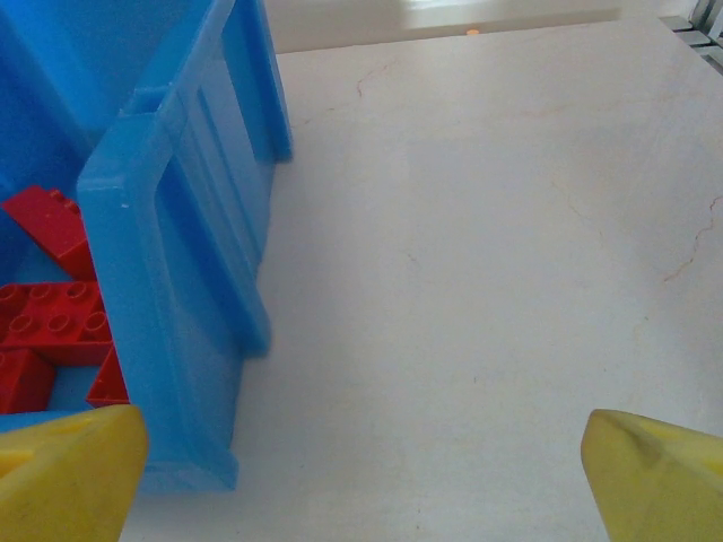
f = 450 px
The lateral correction needed for the small red lego seen at (49, 217) is to the left.
The approach-axis offset between the TCP and the small red lego seen at (49, 217) is 12.7 centimetres.
